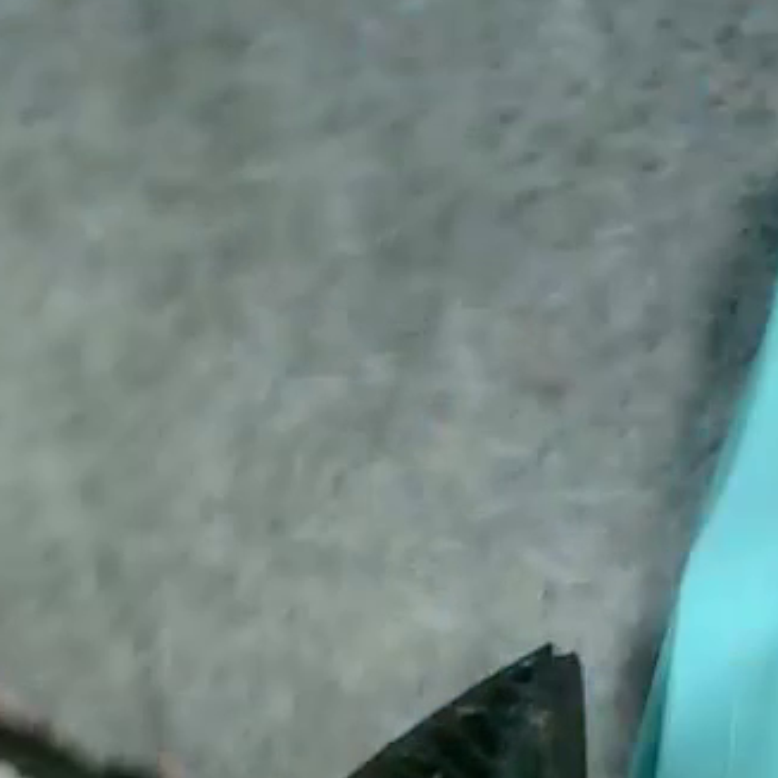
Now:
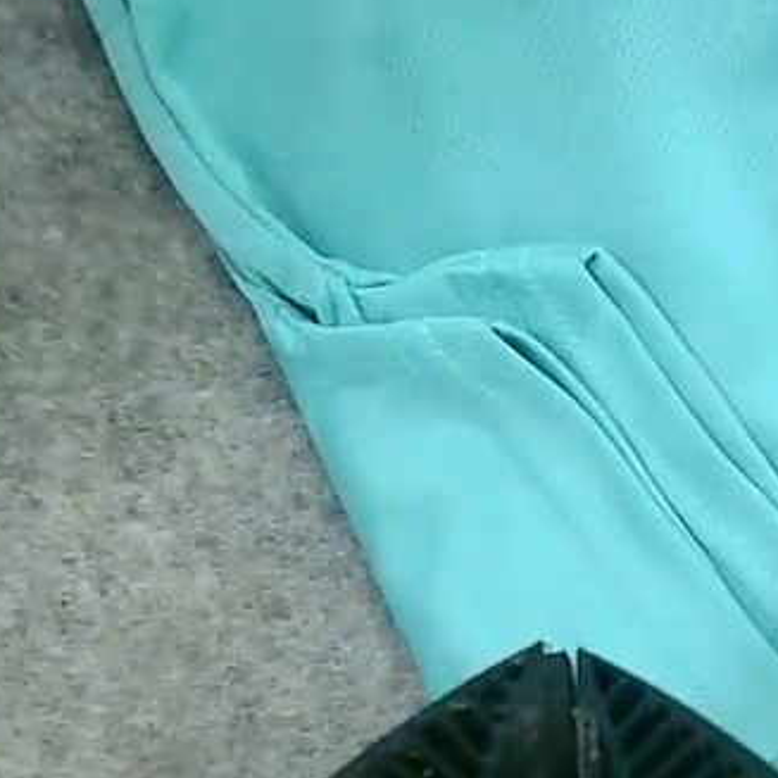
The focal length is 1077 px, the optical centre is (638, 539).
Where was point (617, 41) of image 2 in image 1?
out of view
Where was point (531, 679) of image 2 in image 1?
on the gripper
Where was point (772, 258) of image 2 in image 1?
out of view
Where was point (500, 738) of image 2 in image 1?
on the gripper
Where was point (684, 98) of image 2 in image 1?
out of view
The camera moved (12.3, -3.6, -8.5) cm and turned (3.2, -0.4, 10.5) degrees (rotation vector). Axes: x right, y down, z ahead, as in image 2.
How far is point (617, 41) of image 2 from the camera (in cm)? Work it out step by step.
Same point in image 1: out of view, so can't triangulate
Depth ≈ 18.7 cm
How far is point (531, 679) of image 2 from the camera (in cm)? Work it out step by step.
Same point in image 1: it moves with the camera, so can't triangulate
Depth ≈ 12.6 cm
